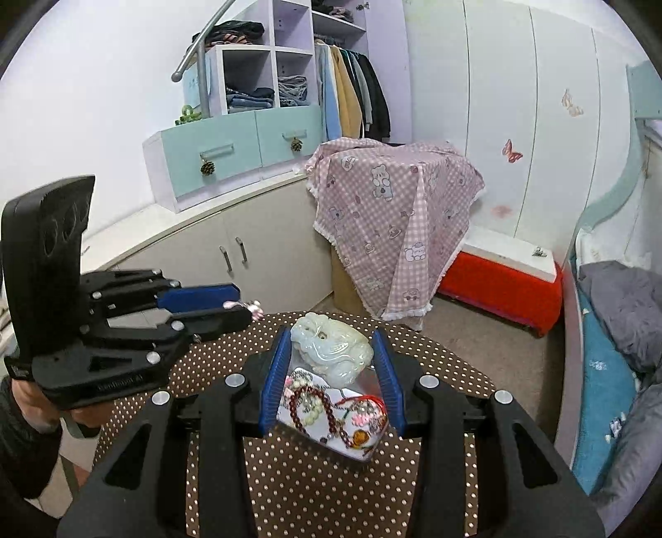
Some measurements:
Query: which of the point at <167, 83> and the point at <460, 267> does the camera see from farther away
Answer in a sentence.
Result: Comparing the point at <167, 83> with the point at <460, 267>, the object at greater depth is the point at <460, 267>.
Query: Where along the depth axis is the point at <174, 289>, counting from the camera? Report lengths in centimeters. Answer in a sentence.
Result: From where the picture was taken, the point at <174, 289> is about 15.6 cm away.
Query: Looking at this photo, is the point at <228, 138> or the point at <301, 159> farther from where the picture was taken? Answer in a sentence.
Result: Depth comparison of the point at <228, 138> and the point at <301, 159>: the farther is the point at <301, 159>.
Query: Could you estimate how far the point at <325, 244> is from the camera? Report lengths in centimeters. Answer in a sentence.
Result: In camera coordinates, the point at <325, 244> has a depth of 123.6 cm.
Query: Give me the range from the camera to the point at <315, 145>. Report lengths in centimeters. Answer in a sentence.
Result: The estimated depth of the point at <315, 145> from the camera is 108.0 cm.
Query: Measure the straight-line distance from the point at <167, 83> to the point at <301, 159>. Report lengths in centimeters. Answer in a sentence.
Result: distance from the point at <167, 83> to the point at <301, 159> is roughly 77.6 cm
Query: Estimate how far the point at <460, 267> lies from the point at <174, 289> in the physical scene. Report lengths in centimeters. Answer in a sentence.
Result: The distance separating the point at <174, 289> and the point at <460, 267> is roughly 130.5 cm.
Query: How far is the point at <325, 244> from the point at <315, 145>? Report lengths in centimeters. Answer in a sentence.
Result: The real-world distance between the point at <325, 244> and the point at <315, 145> is approximately 47.6 cm.
